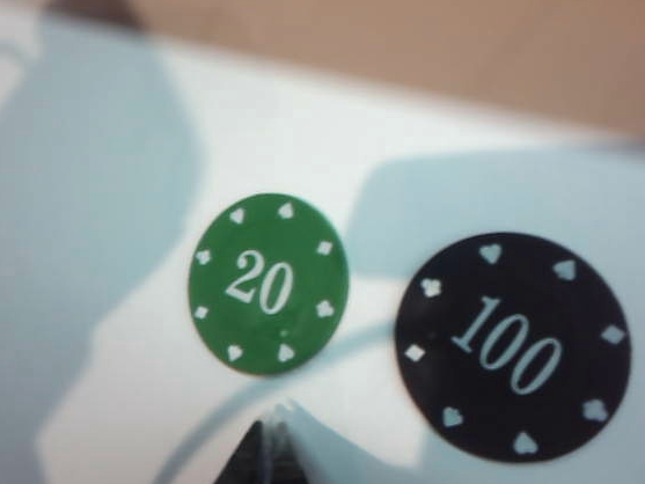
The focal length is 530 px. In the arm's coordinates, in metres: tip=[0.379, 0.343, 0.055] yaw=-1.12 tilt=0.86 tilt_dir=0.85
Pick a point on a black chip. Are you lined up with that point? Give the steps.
Black chip: pixel (511, 343)
Where the gripper would land if it went straight down: (298, 415)
Gap right in the image ≈ 0.042 m
Gap up in the image ≈ 0.015 m
Image right, in the arm's axes = (cos(yaw), sin(yaw)) = (cos(-1.12), sin(-1.12)) = (0.436, -0.900)
Image up, in the arm's axes = (-sin(yaw), cos(yaw)) = (0.900, 0.436)
Move = gap right · image right + gap up · image up = 0.042 · (0.436, -0.900) + 0.015 · (0.900, 0.436) = (0.032, -0.031) m
New position = tip + move = (0.379, 0.343) + (0.032, -0.031) = (0.411, 0.312) m
Distance to move = √(0.032² + (-0.031)²) = 0.045 m
Lined up (within 0.02 m)? 0.045 ≥ 0.02, so no
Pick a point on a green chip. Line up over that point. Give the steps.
Green chip: pixel (268, 283)
Where the gripper would land if it went straight down: (298, 415)
Gap right in the image ≈ -0.007 m
Gap up in the image ≈ 0.027 m
Image right, in the arm's axes = (cos(yaw), sin(yaw)) = (cos(-1.12), sin(-1.12)) = (0.436, -0.900)
Image up, in the arm's axes = (-sin(yaw), cos(yaw)) = (0.900, 0.436)
Move = gap right · image right + gap up · image up = -0.007 · (0.436, -0.900) + 0.027 · (0.900, 0.436) = (0.021, 0.018) m
New position = tip + move = (0.379, 0.343) + (0.021, 0.018) = (0.400, 0.361) m
Distance to move = √(0.021² + 0.018²) = 0.028 m
Lined up to begin with (within 0.02 m)? 0.028 ≥ 0.02, so no
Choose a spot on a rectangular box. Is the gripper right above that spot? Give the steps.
Rectangular box: pixel (404, 23)
Where the gripper would land if it went straight down: (298, 415)
Gap right in the image ≈ 0.024 m
Gap up in the image ≈ 0.079 m
Image right, in the arm's axes = (cos(yaw), sin(yaw)) = (cos(-1.12), sin(-1.12)) = (0.436, -0.900)
Image up, in the arm's axes = (-sin(yaw), cos(yaw)) = (0.900, 0.436)
Move = gap right · image right + gap up · image up = 0.024 · (0.436, -0.900) + 0.079 · (0.900, 0.436) = (0.082, 0.013) m
New position = tip + move = (0.379, 0.343) + (0.082, 0.013) = (0.461, 0.356) m
Distance to move = √(0.082² + 0.013²) = 0.083 m
Lined up (within 0.02 m)? 0.083 ≥ 0.02, so no
